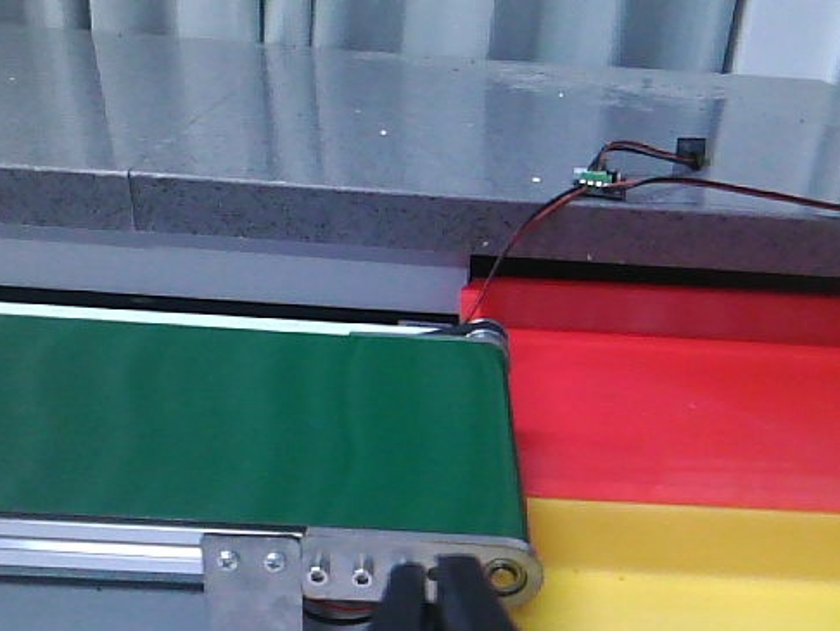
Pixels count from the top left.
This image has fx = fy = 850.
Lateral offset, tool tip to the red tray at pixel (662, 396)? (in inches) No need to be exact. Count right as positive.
5
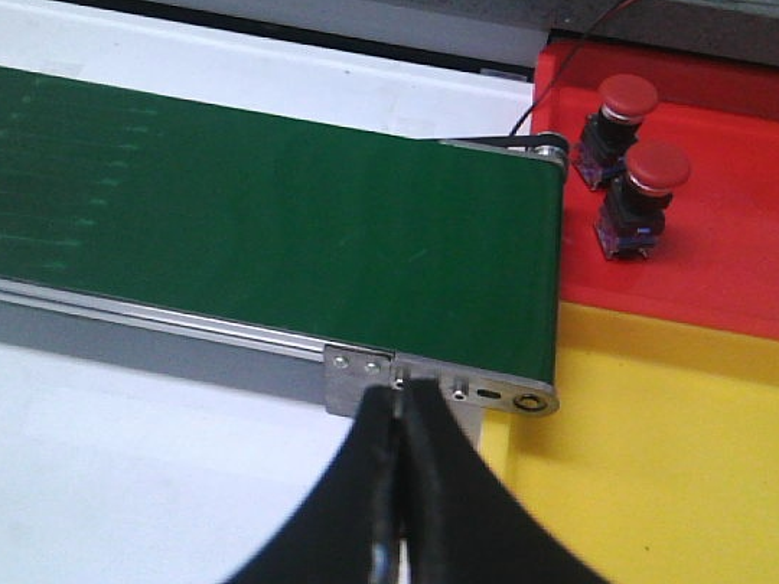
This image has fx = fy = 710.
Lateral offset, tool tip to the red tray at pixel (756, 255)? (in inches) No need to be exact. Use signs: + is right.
9
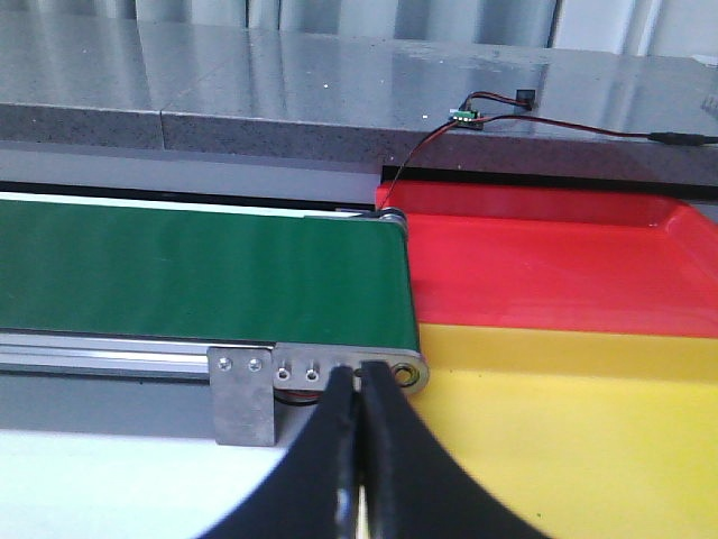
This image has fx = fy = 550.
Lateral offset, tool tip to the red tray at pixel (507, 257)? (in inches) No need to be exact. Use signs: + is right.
5
